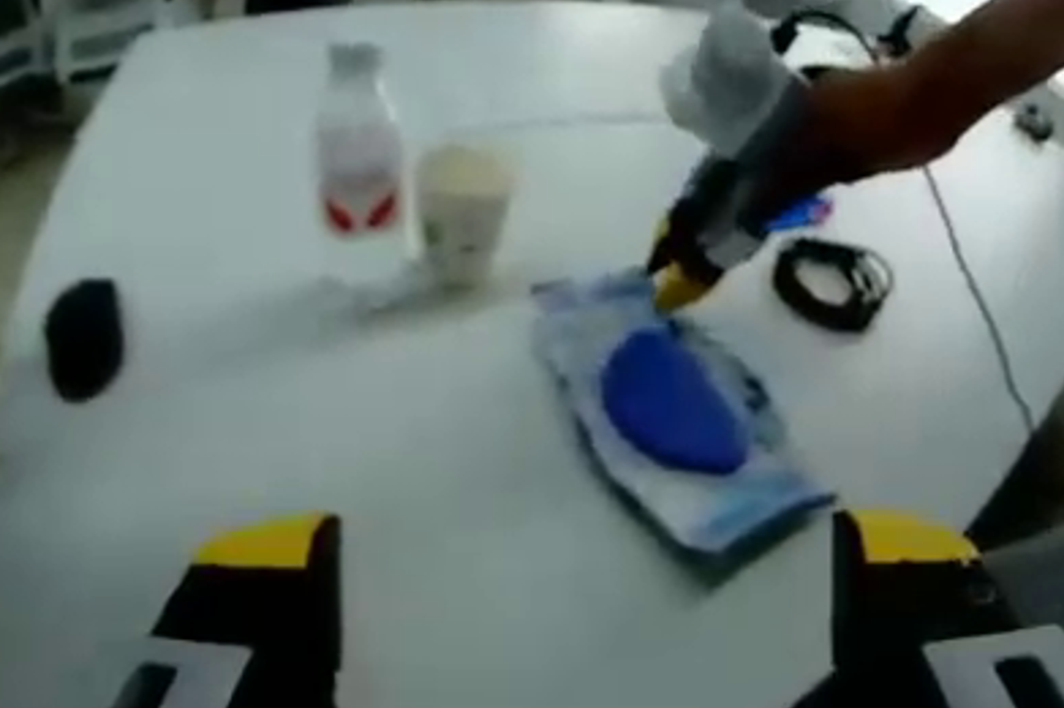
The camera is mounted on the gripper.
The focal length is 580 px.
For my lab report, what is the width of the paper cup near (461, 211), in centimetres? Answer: 6 centimetres
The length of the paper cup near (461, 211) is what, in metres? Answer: That's around 0.10 metres.
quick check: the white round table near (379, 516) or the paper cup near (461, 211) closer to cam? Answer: I'd say the white round table.
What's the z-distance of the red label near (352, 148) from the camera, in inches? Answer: Somewhere near 12 inches.
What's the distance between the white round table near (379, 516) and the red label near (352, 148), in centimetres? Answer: About 20 centimetres, straight-line.
